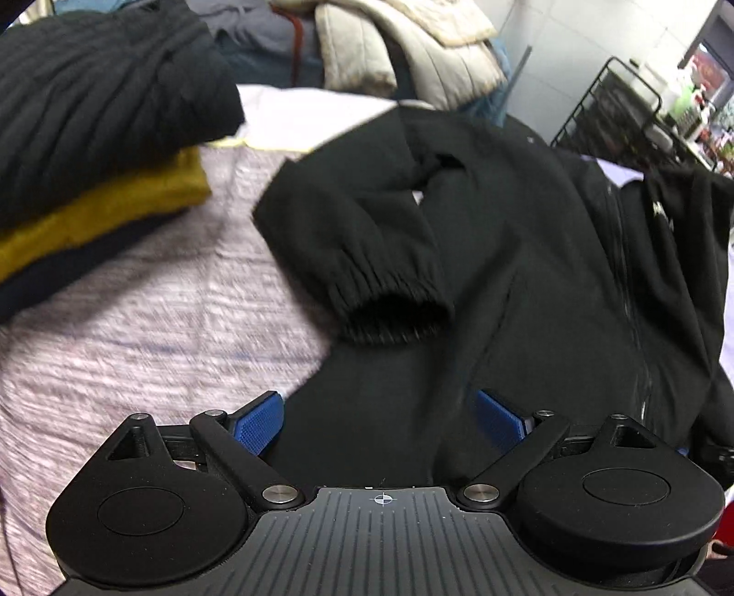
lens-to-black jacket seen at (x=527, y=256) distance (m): 0.337
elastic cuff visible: yes
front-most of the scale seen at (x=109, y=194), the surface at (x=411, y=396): not in the image
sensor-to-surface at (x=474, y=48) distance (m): 0.596
